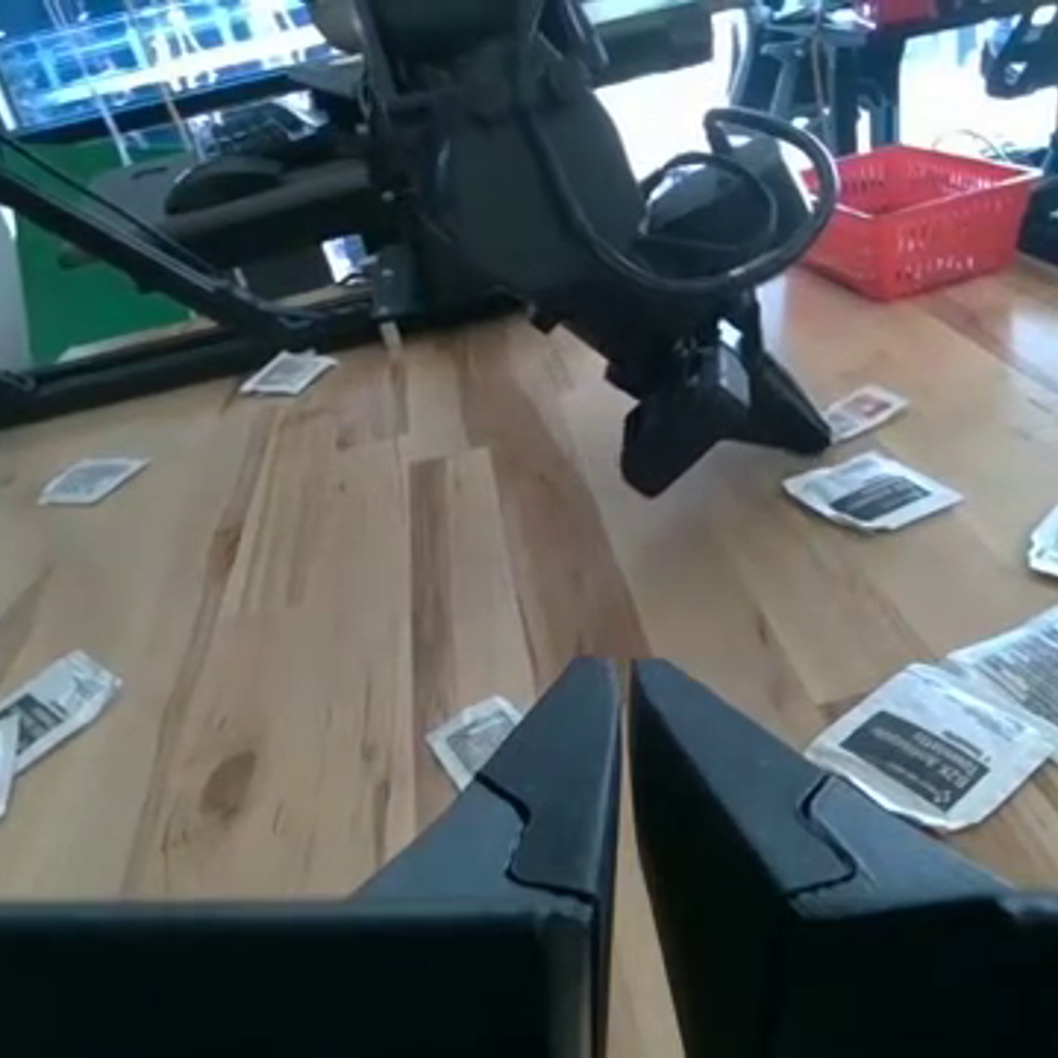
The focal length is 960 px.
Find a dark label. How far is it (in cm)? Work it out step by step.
Pixel: (912, 753)
Edge pixels: (862, 723), (967, 789)
Apparent span = sqrt((967 - 862)**2 + (789 - 723)**2) = 124 px
Physical span ~ 3.4 cm
Distance from the camera = focal length * physical span / apparent span = 960 * 3.4 / 124 = 26.3 cm
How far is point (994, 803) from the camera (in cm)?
25.7
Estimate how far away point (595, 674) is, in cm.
9.9
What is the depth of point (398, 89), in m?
0.338
